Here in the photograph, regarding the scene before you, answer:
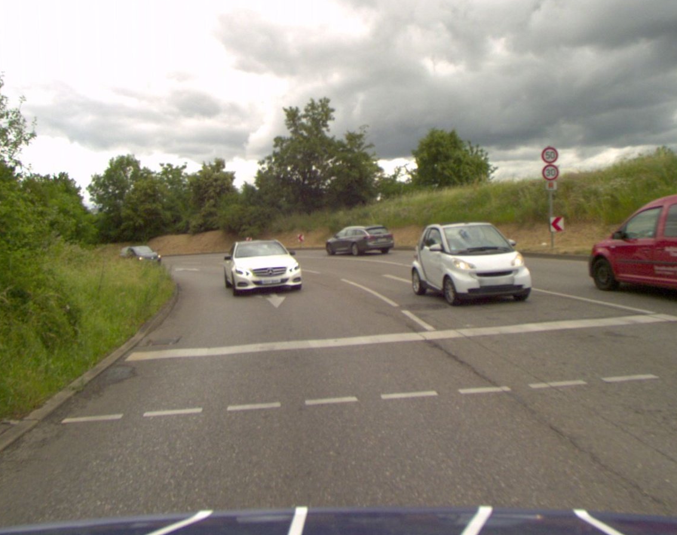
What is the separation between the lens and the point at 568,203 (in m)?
22.2

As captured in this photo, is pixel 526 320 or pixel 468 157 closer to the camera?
pixel 526 320

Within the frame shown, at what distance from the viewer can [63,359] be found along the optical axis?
6651mm

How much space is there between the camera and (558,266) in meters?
16.2

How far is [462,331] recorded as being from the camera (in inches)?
324

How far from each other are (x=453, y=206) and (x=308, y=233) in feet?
49.5

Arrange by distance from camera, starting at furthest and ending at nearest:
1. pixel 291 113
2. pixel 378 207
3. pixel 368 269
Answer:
1. pixel 291 113
2. pixel 378 207
3. pixel 368 269

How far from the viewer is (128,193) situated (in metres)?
57.8

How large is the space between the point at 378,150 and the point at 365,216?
12.5 meters

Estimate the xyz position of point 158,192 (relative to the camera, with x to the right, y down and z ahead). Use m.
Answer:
(-18.90, -7.82, 54.71)

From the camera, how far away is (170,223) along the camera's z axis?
57.9m

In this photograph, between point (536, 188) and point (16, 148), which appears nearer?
point (16, 148)

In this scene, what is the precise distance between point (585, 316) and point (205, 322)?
683 cm

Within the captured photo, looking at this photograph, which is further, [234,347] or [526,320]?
[526,320]

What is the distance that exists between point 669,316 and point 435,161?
3853 centimetres

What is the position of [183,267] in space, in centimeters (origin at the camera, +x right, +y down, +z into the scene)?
(-944, -1, 3215)

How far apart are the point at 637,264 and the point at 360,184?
110ft

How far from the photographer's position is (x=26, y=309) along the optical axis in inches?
256

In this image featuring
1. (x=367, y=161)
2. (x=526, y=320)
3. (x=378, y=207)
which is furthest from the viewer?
(x=367, y=161)

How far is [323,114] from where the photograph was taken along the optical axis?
151 ft

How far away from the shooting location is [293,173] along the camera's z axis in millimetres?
47765

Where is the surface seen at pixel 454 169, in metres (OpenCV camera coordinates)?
(9.22, -8.11, 44.75)

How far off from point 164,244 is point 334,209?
65.6ft
